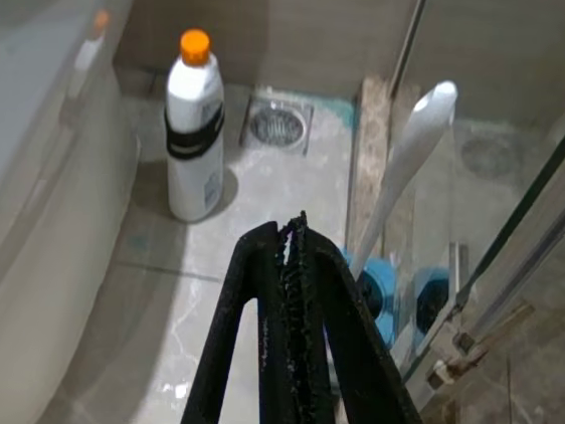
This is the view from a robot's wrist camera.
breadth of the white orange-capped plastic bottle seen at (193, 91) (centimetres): 6.2
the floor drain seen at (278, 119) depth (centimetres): 94.0
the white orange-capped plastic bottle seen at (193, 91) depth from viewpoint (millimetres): 661
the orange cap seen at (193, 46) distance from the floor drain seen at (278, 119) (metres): 0.321
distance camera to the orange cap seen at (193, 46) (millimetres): 639
